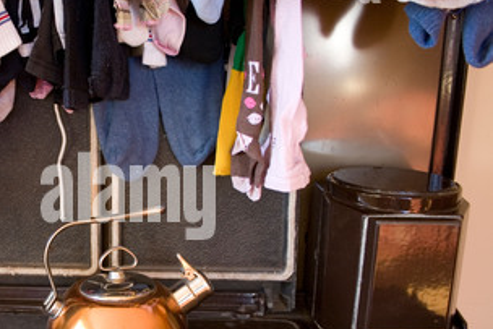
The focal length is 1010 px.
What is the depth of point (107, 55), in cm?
144.4
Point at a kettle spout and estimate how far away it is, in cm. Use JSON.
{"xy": [190, 287], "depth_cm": 143.7}
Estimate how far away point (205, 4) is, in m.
1.409
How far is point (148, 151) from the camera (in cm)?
160.1
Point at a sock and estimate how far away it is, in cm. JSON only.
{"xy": [252, 101], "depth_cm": 141.5}
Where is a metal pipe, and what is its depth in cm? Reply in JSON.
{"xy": [448, 104], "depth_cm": 159.8}
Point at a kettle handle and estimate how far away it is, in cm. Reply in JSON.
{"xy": [93, 221], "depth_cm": 142.1}
